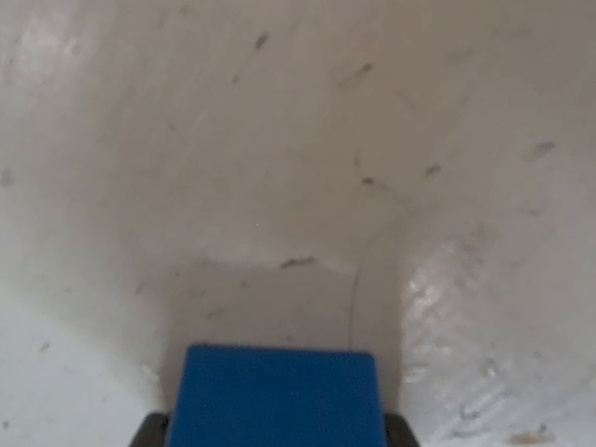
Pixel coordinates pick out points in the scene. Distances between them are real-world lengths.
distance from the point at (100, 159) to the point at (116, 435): 2 in
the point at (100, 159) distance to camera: 3 in
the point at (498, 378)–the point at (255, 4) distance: 3 in
